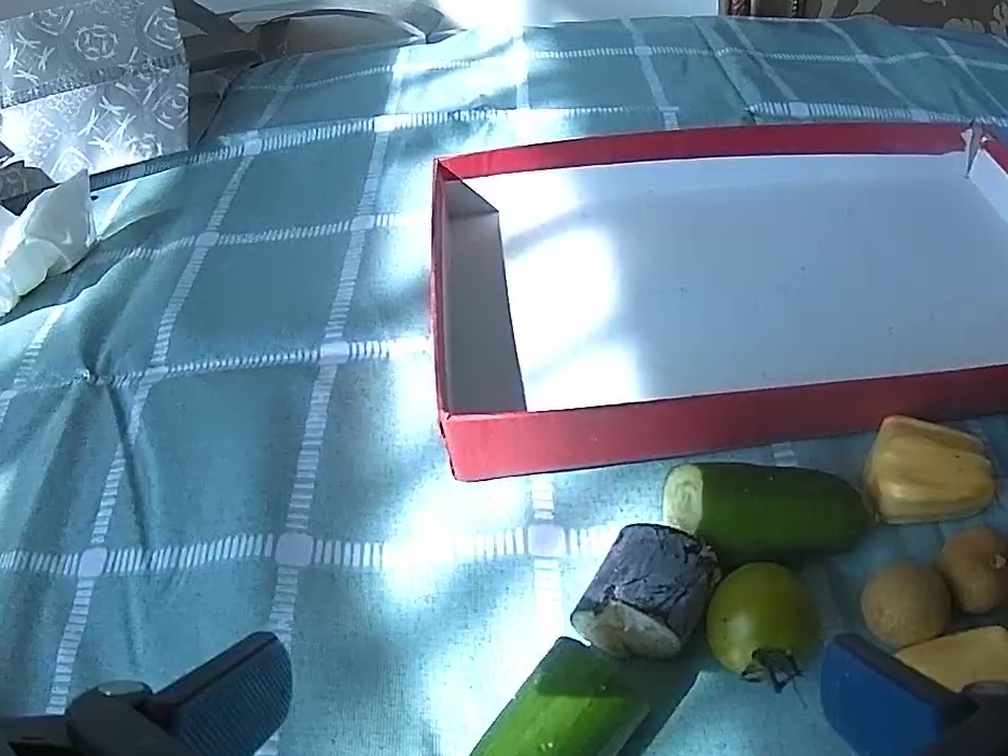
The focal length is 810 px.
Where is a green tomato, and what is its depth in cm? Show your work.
Location: (764, 623)
Opposite edges: (732, 670), (793, 572)
Apparent span = √((793 - 732)² + (670 - 572)²) = 115 px
Actual span ≈ 3.4 cm
Distance from the camera = focal length × actual span / apparent span = 810 × 3.4 / 115 = 23.9 cm
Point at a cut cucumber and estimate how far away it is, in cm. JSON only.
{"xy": [549, 745], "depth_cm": 20.0}
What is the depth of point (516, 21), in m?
0.735
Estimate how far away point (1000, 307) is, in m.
0.344
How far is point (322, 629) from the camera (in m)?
0.252
